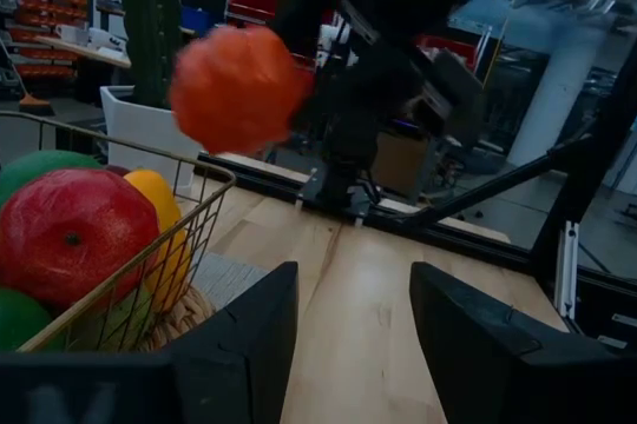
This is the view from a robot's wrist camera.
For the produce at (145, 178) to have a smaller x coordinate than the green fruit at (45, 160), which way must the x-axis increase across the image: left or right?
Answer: left
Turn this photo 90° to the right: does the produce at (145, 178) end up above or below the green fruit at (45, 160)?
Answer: below
